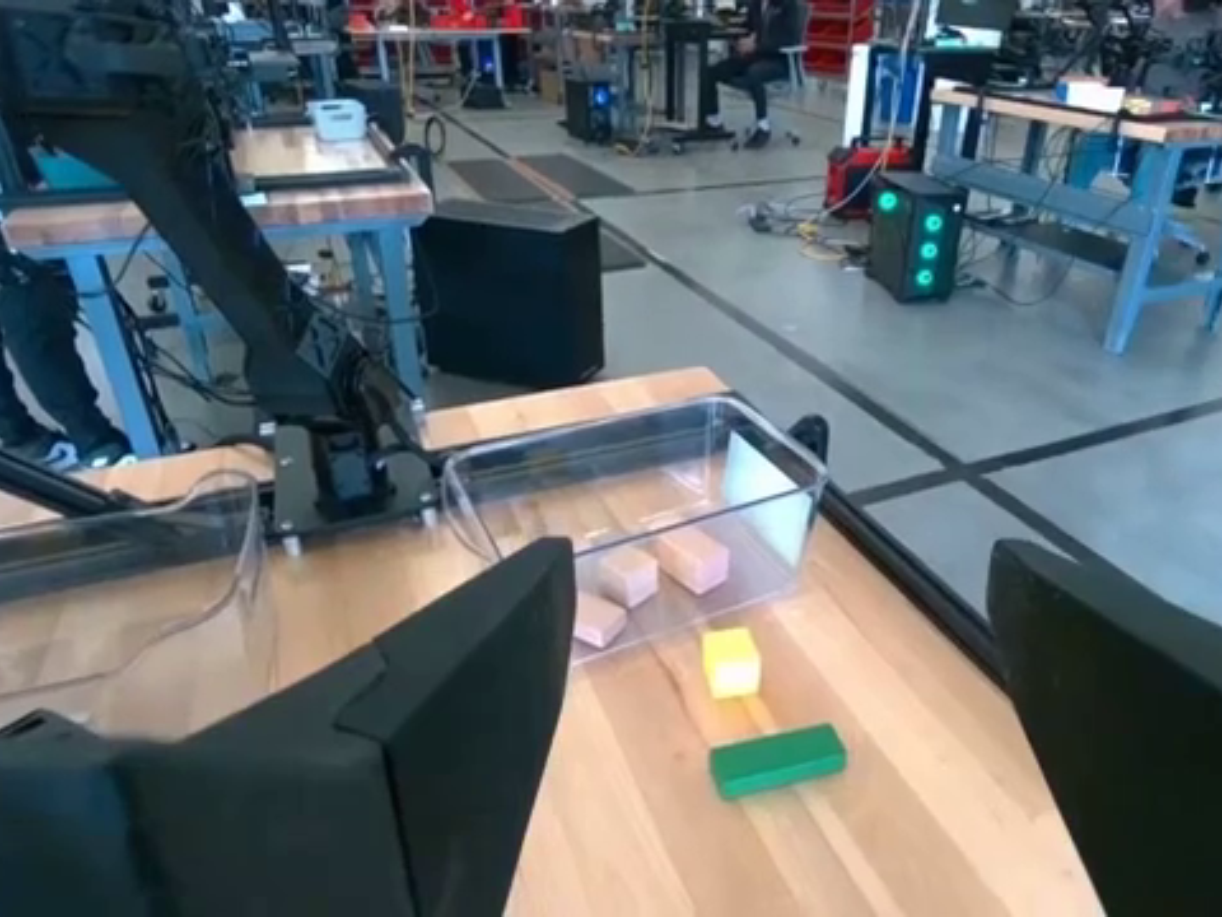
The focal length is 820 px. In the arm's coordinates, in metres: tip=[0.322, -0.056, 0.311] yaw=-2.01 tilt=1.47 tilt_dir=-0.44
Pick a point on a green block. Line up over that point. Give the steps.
Green block: at (782, 760)
Where the gripper would land: below the picture
Error right in the picture: about 0.039 m
Error up in the picture: about 0.248 m
Picture right, in the arm's axes = (cos(yaw), sin(yaw)) = (cos(-2.01), sin(-2.01)) = (-0.425, -0.905)
Picture up, in the arm's axes = (-sin(yaw), cos(yaw)) = (0.905, -0.425)
Move = error right * picture right + error up * picture up = 0.039 * (-0.425, -0.905) + 0.248 * (0.905, -0.425) = (0.208, -0.141) m
Target = tip + move = (0.322, -0.056) + (0.208, -0.141) = (0.530, -0.197) m
Distance to move = sqrt(0.208^2 + (-0.141)^2) = 0.251 m
Lined up to begin with (within 0.02 m)? 0.251 >= 0.02, so no
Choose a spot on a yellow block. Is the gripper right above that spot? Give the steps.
Yellow block: at (731, 658)
Where the gripper would land: below the picture
Error right in the picture: about 0.013 m
Error up in the picture: about 0.314 m
Picture right, in the arm's axes = (cos(yaw), sin(yaw)) = (cos(-2.01), sin(-2.01)) = (-0.425, -0.905)
Picture up, in the arm's axes = (-sin(yaw), cos(yaw)) = (0.905, -0.425)
Move = error right * picture right + error up * picture up = 0.013 * (-0.425, -0.905) + 0.314 * (0.905, -0.425) = (0.279, -0.145) m
Target = tip + move = (0.322, -0.056) + (0.279, -0.145) = (0.601, -0.201) m
Distance to move = sqrt(0.279^2 + (-0.145)^2) = 0.314 m
Lined up (within 0.02 m)? 0.314 >= 0.02, so no
